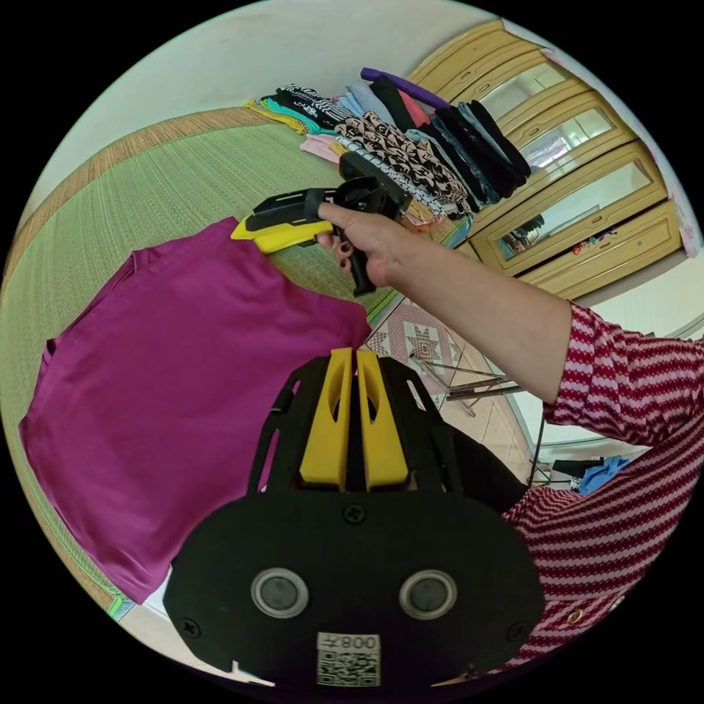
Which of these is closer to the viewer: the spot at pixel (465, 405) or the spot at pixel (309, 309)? spot at pixel (309, 309)
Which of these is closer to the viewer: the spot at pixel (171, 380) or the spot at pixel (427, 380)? spot at pixel (171, 380)
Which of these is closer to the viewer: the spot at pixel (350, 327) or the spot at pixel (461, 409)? spot at pixel (350, 327)
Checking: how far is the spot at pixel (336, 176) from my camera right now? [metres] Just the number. 0.497
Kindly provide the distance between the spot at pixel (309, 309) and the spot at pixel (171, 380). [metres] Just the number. 0.232
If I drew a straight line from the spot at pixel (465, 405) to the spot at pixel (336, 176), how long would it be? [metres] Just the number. 1.679
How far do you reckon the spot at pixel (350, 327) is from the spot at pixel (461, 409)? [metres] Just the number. 1.525
